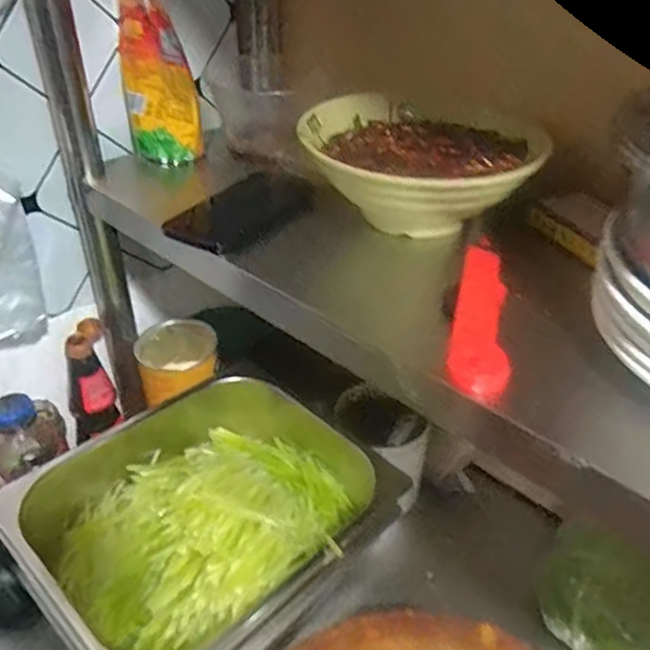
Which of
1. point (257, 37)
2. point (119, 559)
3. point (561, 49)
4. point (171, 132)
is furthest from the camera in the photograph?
point (561, 49)

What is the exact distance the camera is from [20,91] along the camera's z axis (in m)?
0.626

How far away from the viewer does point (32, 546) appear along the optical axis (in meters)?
0.611

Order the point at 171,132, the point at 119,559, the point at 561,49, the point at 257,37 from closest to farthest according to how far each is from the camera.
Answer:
the point at 119,559 → the point at 171,132 → the point at 257,37 → the point at 561,49

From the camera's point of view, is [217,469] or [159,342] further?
[159,342]

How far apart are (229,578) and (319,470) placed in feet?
0.612

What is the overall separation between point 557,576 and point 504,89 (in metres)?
0.693

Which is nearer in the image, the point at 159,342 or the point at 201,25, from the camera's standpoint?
the point at 201,25

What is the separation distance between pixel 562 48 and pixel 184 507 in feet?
2.741

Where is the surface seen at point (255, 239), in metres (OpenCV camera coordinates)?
(-0.068, -0.083, 0.621)

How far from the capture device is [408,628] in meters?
0.605

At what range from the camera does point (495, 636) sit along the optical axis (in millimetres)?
591

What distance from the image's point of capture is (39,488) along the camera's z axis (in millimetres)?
613

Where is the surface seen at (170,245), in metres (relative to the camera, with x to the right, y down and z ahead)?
(-0.186, -0.097, 0.770)

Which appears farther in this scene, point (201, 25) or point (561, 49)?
point (561, 49)

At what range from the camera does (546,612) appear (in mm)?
640

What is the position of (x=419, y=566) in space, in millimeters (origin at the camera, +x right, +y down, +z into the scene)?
(116, 297, 780)

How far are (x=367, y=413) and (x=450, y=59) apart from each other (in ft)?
1.757

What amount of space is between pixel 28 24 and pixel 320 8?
0.353m

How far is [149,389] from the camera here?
76.3 centimetres

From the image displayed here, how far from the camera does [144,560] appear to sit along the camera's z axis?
22.98 inches

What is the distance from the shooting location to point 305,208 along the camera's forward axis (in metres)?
0.629
